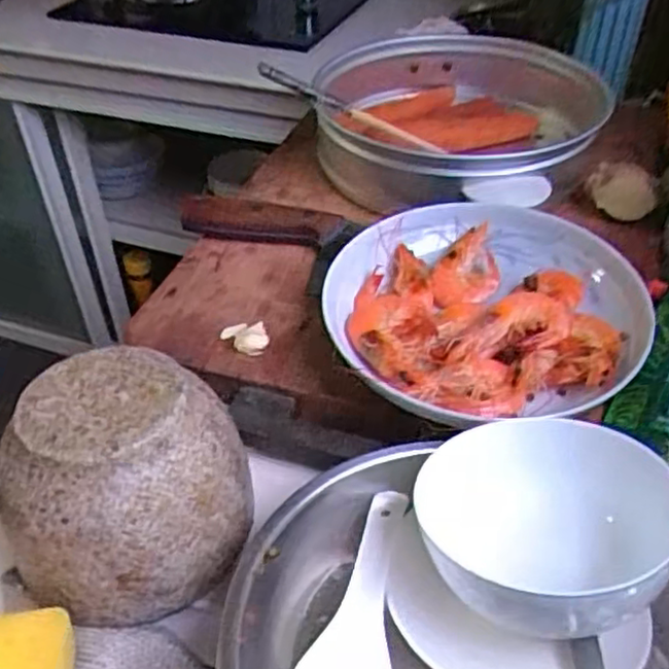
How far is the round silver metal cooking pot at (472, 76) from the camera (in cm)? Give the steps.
Opposite edges: (317, 153), (613, 93)
True size ≈ 26.8 cm
Apparent size = √((613 − 317)² + (153 − 93)²) = 302 px
Focal length ≈ 700 px
Depth = focal length × true size ÷ apparent size = 700 × 26.8 ÷ 302 = 62.1 cm
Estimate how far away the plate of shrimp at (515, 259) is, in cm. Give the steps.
Opposite edges: (321, 314), (655, 314)
True size ≈ 21.1 cm
Apparent size = 655 − 321 = 334 px
Depth = focal length × true size ÷ apparent size = 700 × 21.1 ÷ 334 = 44.2 cm
